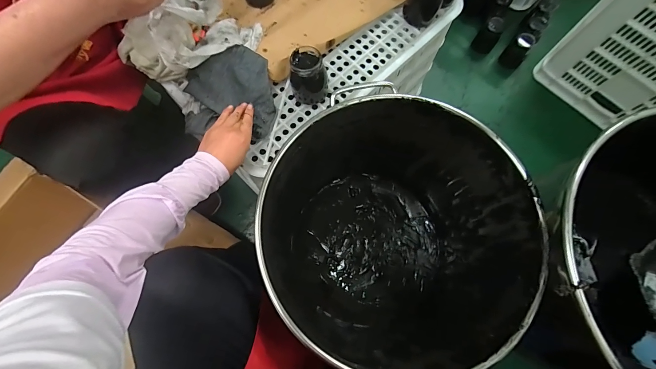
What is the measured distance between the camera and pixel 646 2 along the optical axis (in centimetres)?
67.1

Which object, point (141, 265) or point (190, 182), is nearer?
point (141, 265)

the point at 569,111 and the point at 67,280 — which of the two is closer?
the point at 67,280

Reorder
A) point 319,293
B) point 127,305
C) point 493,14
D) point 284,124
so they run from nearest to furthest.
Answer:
point 127,305
point 284,124
point 319,293
point 493,14

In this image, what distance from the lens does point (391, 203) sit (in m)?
0.826

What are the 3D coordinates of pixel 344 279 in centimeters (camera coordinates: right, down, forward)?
(4.2, 23.8, 76.1)

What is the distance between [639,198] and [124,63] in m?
1.118

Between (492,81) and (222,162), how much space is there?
874 mm

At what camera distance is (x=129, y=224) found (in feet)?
1.174

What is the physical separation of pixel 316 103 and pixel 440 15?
0.324 meters

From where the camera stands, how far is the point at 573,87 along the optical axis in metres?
0.896

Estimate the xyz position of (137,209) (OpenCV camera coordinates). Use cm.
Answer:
(-23.5, 3.0, 37.7)

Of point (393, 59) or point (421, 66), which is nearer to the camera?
point (393, 59)

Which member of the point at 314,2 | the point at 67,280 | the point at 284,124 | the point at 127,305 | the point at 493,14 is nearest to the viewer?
the point at 67,280

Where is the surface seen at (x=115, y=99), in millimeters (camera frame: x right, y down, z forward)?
(-420, -169, 601)

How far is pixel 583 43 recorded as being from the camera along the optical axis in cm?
81.1

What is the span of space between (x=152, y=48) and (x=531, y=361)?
111.5cm

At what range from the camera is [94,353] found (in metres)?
0.214

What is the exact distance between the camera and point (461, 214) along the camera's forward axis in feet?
2.128

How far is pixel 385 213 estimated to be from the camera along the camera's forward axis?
81.3 centimetres

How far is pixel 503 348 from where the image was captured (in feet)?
1.283

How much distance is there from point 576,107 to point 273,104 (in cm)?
93.6

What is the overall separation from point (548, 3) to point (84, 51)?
122.1cm
